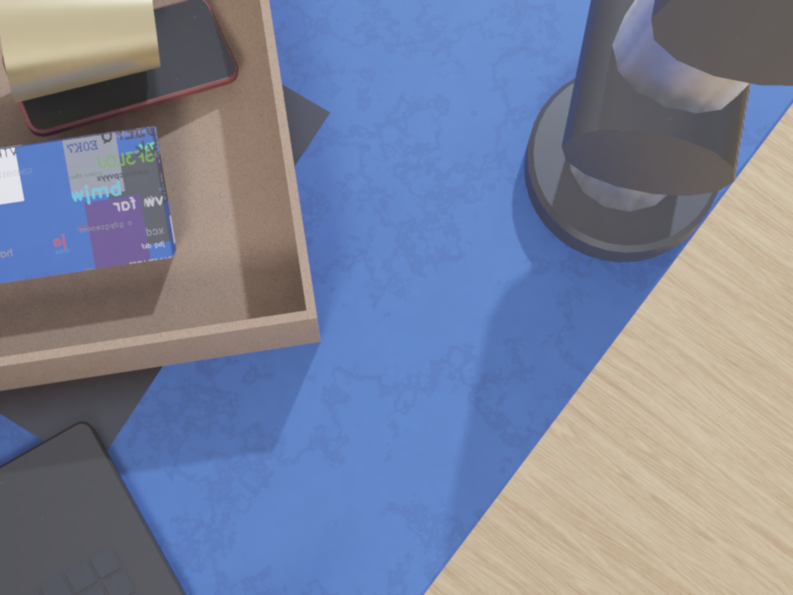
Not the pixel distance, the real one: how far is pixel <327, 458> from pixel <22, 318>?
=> approx. 9.4 inches
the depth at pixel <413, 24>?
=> approx. 46.5 inches
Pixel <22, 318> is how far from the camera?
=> approx. 44.0 inches
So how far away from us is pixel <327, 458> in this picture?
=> approx. 43.3 inches
